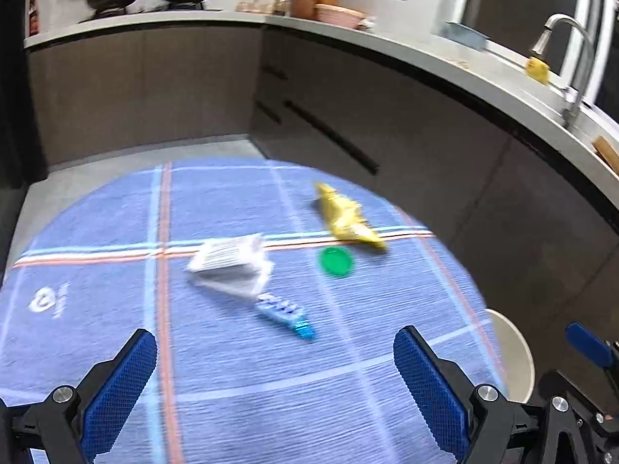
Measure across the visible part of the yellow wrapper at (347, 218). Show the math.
True size ≈ 4.6 cm
Endpoints: (329, 230), (361, 210)
Size in pixels = √((361 − 329)² + (230 − 210)²) = 38 px
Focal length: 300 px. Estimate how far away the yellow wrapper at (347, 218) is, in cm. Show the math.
Distance from the camera = focal length × true size ÷ size in pixels = 300 × 4.6 ÷ 38 = 36.3 cm
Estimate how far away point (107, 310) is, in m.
0.234
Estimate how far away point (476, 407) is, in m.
0.061
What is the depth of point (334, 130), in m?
1.042
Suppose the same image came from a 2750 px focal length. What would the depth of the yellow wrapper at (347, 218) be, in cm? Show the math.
Distance from the camera = focal length × true size ÷ size in pixels = 2750 × 4.6 ÷ 38 = 332.9 cm
